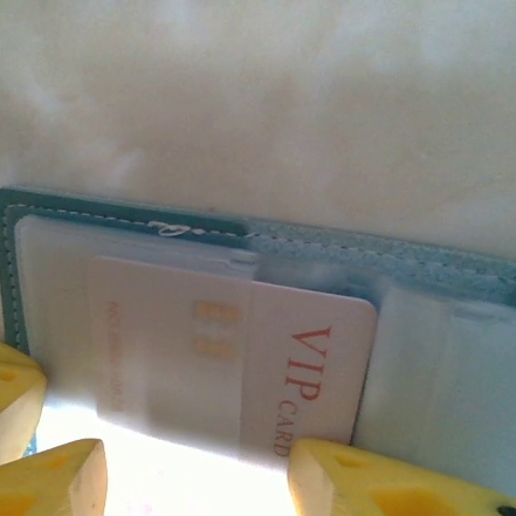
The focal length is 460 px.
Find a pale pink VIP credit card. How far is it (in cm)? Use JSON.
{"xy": [241, 365], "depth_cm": 8.8}
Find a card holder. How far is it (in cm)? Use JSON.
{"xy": [465, 367], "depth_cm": 7.3}
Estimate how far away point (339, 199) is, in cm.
7.7
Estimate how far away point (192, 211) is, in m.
0.087
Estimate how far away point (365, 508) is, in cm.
6.3
